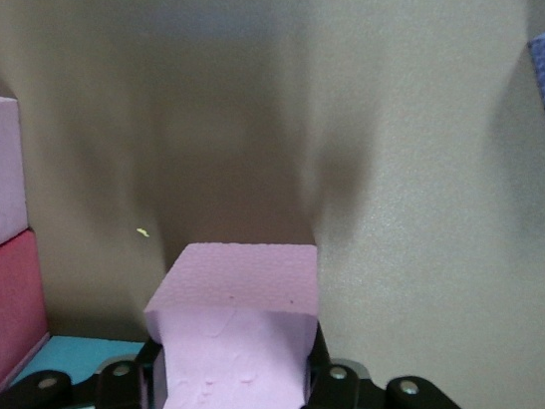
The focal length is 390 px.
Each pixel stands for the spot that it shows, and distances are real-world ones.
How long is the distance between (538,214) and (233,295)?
0.13 metres

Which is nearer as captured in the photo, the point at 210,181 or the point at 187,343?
the point at 187,343

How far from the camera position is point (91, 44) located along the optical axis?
15.3 centimetres

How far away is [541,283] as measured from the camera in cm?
17.3

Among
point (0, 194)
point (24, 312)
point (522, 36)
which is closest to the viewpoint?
point (522, 36)

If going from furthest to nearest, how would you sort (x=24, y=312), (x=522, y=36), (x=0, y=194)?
(x=24, y=312)
(x=0, y=194)
(x=522, y=36)

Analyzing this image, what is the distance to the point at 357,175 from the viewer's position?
0.16m

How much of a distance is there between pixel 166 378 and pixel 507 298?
0.15m

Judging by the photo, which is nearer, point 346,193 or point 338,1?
point 338,1

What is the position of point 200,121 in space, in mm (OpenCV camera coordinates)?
(-30, -35, 160)

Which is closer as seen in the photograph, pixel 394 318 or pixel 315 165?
pixel 315 165

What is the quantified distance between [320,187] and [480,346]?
0.368ft

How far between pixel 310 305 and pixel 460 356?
0.11 meters

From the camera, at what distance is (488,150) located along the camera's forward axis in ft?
0.51

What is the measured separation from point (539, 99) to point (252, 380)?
0.15 m

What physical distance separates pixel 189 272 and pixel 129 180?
5.4 cm

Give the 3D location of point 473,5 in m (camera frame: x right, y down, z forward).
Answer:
(0.072, -0.071, 0.139)

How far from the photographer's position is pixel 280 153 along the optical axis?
16.2cm

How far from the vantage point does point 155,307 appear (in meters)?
0.13

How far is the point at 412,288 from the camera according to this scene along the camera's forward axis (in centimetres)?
17.9

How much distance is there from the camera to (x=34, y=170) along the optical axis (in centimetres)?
17.3

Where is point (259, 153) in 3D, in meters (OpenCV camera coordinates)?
(-0.006, -0.022, 0.163)

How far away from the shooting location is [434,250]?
0.563ft
